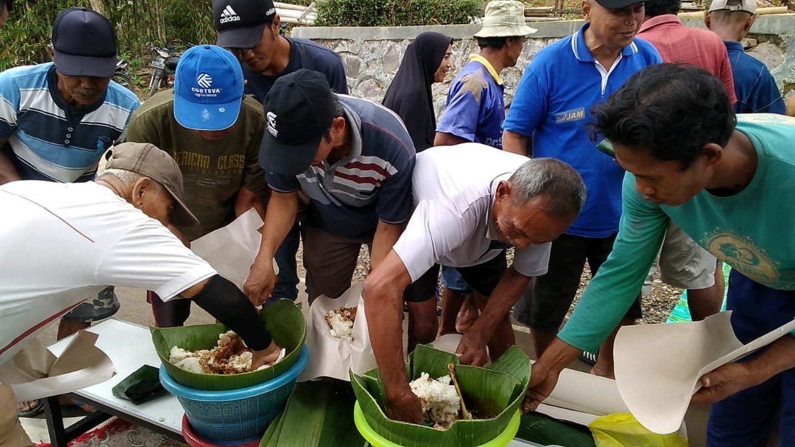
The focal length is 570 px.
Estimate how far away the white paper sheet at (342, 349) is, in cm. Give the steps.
Opposite edges: (349, 287), (348, 381)
Actual span ≈ 31.7 cm
Span in pixels = √((349 − 348)² + (381 − 287)²) = 94 px
Depth = focal length × actual span ÷ span in pixels = 570 × 31.7 ÷ 94 = 192.2 cm
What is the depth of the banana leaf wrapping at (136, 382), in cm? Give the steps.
Opposite edges: (112, 394), (159, 376)
Actual span ≈ 18.6 cm
Span in pixels = √((159 − 112)² + (394 − 376)²) = 50 px
Depth = focal length × actual span ÷ span in pixels = 570 × 18.6 ÷ 50 = 212.0 cm
